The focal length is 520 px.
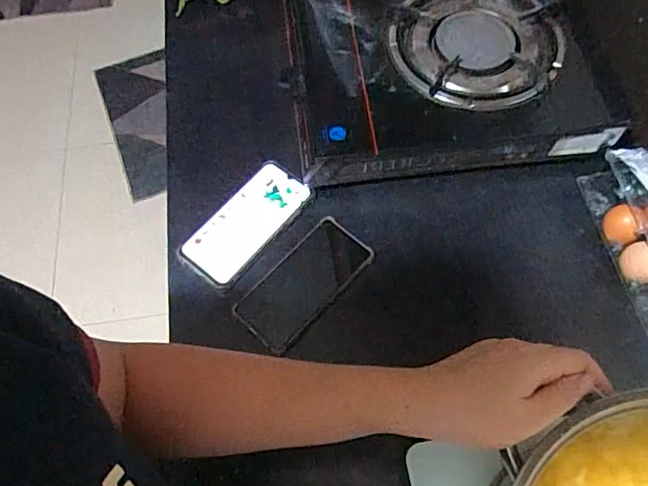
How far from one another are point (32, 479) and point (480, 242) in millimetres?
525

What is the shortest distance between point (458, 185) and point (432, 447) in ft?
1.038

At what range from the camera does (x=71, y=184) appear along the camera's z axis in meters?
1.710

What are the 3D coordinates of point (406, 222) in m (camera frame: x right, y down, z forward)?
(0.102, -0.026, 0.643)

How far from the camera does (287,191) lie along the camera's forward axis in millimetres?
640

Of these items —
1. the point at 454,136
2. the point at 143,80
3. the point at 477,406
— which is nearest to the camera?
the point at 477,406

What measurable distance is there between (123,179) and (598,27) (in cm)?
140.5

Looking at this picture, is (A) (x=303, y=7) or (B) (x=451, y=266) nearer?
(B) (x=451, y=266)

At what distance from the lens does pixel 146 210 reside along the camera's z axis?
5.280 ft

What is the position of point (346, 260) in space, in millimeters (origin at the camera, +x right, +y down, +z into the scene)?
(26, 20, 600)

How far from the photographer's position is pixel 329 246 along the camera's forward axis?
0.611 metres

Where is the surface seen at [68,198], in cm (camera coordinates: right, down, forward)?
(-83.0, -14.5, 169.6)

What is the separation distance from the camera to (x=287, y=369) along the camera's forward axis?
0.371 metres

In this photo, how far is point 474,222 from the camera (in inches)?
24.93

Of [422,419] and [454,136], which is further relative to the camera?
[454,136]

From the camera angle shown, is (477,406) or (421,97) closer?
(477,406)

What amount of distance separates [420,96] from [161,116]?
1.289 meters

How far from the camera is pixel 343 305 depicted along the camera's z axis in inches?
24.38

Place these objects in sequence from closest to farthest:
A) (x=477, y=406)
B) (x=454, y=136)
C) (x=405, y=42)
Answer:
1. (x=477, y=406)
2. (x=454, y=136)
3. (x=405, y=42)

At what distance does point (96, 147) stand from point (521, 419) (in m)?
1.688

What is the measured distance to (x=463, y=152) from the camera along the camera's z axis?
1.952 ft

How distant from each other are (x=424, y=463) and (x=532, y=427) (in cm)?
16.0

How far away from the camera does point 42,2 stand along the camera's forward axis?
2.016m
